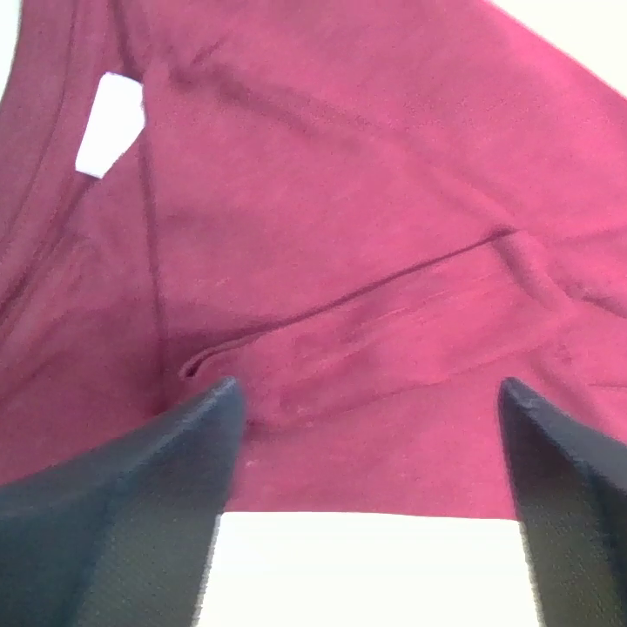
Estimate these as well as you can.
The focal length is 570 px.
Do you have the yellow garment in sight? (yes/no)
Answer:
no
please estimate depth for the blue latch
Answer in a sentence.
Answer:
I don't see any blue latch in this image.
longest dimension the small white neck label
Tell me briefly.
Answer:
Best guess, 36 mm.
